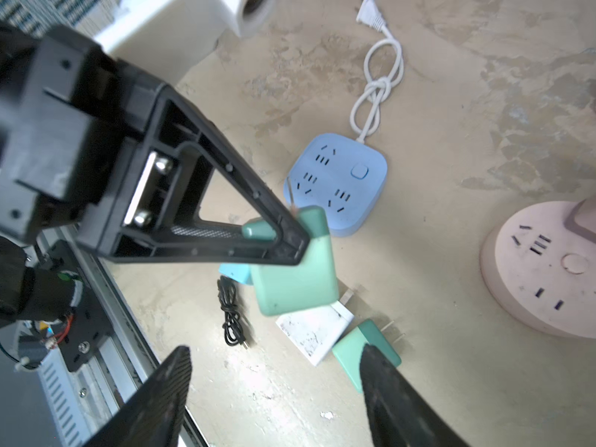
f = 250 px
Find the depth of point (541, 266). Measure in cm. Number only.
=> 22
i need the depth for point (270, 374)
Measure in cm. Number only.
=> 26
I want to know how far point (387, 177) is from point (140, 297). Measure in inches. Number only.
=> 14
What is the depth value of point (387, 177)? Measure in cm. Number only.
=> 30
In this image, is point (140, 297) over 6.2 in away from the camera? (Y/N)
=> Y
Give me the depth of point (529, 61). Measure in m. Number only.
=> 0.31
